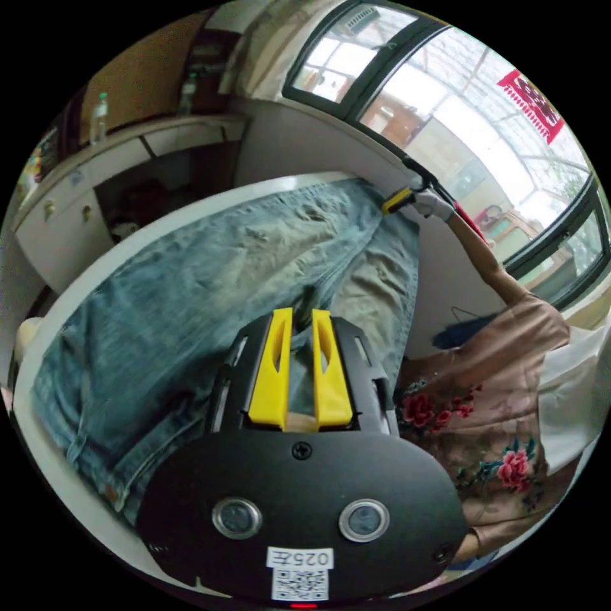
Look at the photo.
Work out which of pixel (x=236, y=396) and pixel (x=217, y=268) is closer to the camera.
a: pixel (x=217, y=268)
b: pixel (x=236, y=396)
b: pixel (x=236, y=396)
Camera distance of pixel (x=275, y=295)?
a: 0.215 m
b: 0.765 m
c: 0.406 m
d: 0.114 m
a: 0.215 m
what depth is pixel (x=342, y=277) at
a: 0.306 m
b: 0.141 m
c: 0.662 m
a: 0.306 m
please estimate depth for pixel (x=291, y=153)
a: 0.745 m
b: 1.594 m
a: 0.745 m
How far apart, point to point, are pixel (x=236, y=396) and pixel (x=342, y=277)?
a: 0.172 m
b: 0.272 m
b: 0.272 m
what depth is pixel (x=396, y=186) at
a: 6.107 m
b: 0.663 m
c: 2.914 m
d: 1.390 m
b: 0.663 m
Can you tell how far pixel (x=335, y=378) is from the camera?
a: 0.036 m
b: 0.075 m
b: 0.075 m
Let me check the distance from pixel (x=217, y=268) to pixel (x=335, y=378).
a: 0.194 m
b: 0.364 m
a: 0.194 m
